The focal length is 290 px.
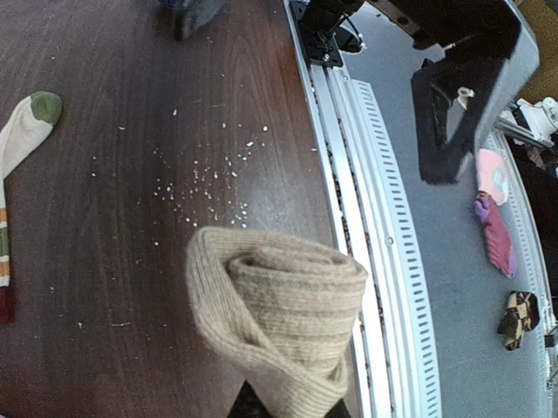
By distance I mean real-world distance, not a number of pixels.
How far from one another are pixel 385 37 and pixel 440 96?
576 millimetres

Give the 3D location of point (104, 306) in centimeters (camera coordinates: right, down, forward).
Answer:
(-17.8, 8.6, 24.0)

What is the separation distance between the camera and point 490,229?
425 mm

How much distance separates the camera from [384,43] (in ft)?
1.766

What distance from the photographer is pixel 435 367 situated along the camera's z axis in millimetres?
330

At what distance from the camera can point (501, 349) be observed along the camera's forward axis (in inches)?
14.95

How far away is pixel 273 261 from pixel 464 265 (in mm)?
445

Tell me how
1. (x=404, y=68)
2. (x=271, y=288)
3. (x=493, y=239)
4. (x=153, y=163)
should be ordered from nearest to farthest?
1. (x=271, y=288)
2. (x=153, y=163)
3. (x=493, y=239)
4. (x=404, y=68)

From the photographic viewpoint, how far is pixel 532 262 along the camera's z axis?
1.599ft

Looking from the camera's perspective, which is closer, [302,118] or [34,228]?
[34,228]

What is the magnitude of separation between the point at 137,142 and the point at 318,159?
0.227 metres

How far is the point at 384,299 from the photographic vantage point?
339 mm

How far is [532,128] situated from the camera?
0.660m

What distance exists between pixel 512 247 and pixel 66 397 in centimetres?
71.5

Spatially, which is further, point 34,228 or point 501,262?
point 501,262

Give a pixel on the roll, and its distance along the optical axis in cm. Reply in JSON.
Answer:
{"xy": [279, 308], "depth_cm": 6.0}

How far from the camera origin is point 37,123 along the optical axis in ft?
0.847

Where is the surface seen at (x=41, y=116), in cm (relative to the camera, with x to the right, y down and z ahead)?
(-30.3, -12.6, 26.1)
